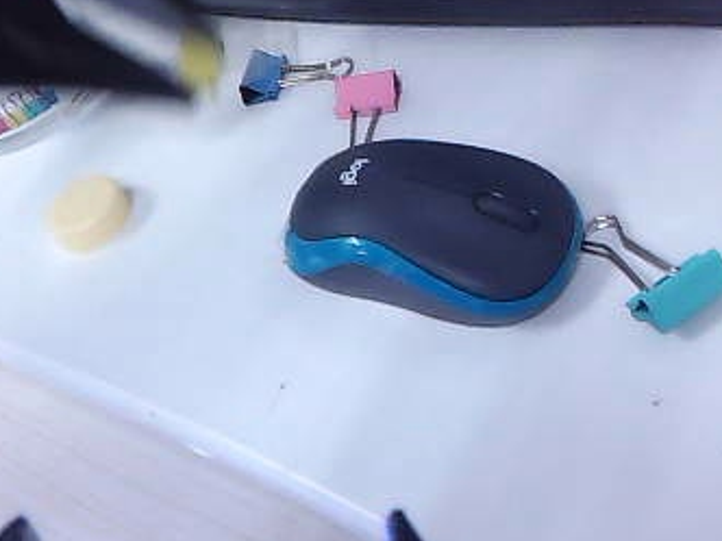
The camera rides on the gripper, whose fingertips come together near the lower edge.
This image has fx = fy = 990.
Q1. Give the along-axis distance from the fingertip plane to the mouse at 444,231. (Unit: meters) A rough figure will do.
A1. Approximately 0.18 meters

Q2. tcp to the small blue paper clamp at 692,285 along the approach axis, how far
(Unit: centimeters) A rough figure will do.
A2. Approximately 15 centimeters

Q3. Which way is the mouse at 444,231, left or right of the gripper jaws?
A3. Right

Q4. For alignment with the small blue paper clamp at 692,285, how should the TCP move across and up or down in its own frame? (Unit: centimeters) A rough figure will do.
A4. Right: 11 centimeters; down: 9 centimeters

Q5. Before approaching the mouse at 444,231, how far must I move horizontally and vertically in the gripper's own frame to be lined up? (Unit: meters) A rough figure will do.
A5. Right: 0.05 meters; down: 0.10 meters

